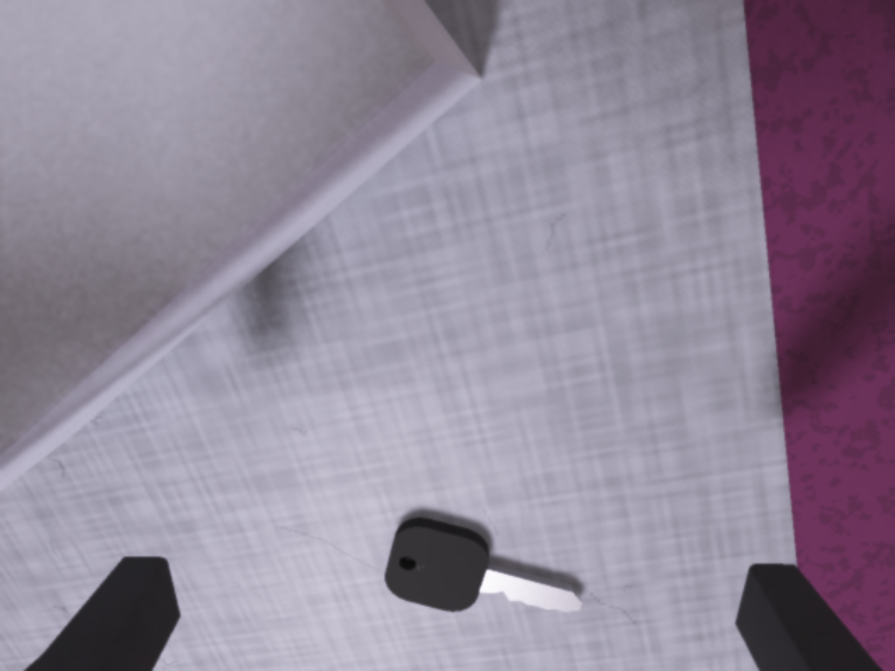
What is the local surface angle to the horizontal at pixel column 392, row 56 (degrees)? 0
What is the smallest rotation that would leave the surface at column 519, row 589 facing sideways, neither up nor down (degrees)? 90
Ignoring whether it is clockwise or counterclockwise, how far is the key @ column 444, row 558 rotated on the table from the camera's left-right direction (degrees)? 13
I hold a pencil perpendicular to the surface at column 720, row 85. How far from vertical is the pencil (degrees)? 0
